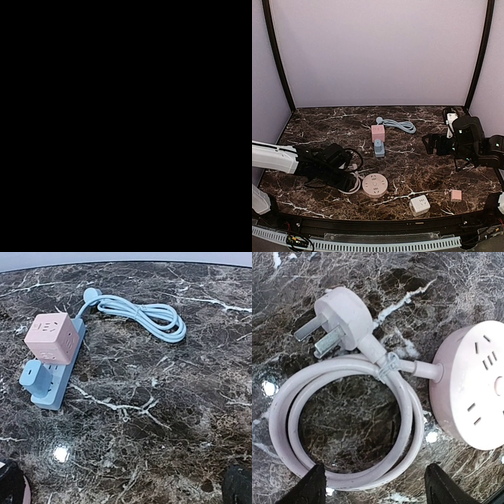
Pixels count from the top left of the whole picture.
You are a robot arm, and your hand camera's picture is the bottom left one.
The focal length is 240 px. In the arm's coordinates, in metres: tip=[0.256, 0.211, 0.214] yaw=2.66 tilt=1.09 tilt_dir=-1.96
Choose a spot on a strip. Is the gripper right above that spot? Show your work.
Strip: pixel (62, 380)
Where the gripper would land: (155, 499)
Gap right in the image ≈ -0.132 m
Gap up in the image ≈ 0.177 m
Image right, in the arm's axes = (cos(yaw), sin(yaw)) = (cos(2.66), sin(2.66)) = (-0.886, 0.463)
Image up, in the arm's axes = (-sin(yaw), cos(yaw)) = (-0.463, -0.886)
Move = gap right × image right + gap up × image up = -0.132 × (-0.886, 0.463) + 0.177 × (-0.463, -0.886) = (0.035, -0.218) m
Goal = tip + move = (0.256, 0.211) + (0.035, -0.218) = (0.291, -0.007) m
Length of the move = √(0.035² + (-0.218)²) = 0.221 m
Lined up (within 0.02 m)? 0.221 ≥ 0.02, so no
